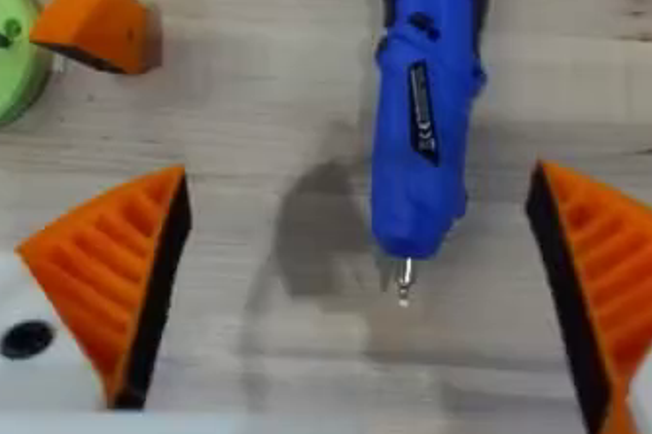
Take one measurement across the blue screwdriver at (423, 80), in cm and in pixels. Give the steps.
Real size ≈ 5.2 cm
Edge pixels: (383, 79), (484, 83)
Size in the image = √((484 - 383)² + (83 - 79)²) = 101 px
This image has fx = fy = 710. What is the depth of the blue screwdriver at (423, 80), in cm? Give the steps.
Depth = focal length · real size / size in the image = 710 · 5.2 / 101 = 36.6 cm
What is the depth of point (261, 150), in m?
0.390
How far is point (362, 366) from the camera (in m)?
0.383
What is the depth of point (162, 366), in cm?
38.6
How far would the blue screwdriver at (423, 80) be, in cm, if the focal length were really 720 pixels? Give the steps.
Depth = focal length · real size / size in the image = 720 · 5.2 / 101 = 37.1 cm
